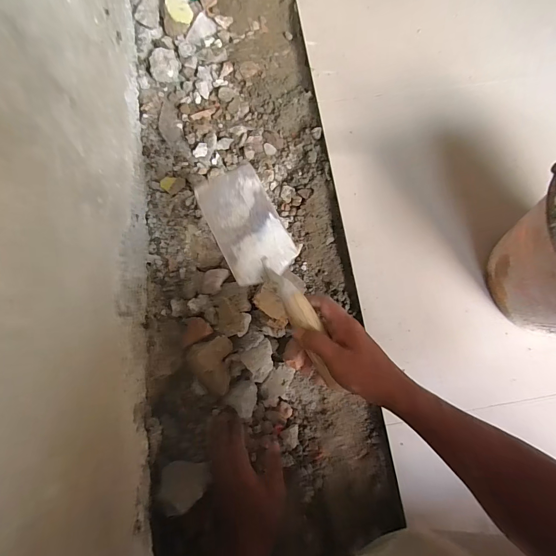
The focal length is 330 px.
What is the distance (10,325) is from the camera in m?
0.23

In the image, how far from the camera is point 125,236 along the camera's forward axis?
462 millimetres

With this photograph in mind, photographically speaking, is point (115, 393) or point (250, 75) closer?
point (115, 393)

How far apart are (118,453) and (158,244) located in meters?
0.32

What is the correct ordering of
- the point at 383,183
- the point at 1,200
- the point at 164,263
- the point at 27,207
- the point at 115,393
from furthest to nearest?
the point at 383,183
the point at 164,263
the point at 115,393
the point at 27,207
the point at 1,200

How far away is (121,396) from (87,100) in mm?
355

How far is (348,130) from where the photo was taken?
24.88 inches

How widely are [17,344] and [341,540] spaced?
0.51 metres

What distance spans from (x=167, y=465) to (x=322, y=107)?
2.194 ft

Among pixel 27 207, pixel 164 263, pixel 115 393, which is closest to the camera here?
pixel 27 207

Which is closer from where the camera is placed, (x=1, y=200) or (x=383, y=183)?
(x=1, y=200)

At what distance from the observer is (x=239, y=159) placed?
65.5 centimetres

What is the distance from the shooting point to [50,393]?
26.1 centimetres

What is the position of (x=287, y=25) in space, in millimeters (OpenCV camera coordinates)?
(19, -537, 695)

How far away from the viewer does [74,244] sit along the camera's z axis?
0.33 m

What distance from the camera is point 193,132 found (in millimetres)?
629

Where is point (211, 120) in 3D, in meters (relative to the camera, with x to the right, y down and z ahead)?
(-0.131, -0.312, 0.648)

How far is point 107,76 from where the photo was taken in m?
0.47

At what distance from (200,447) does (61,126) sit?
1.517 ft

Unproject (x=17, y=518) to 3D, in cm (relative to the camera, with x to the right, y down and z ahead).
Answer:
(-16.9, 15.6, 21.2)

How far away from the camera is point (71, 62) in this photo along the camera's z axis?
37.3 cm

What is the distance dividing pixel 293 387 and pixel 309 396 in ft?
0.10

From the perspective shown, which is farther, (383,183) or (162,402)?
(383,183)
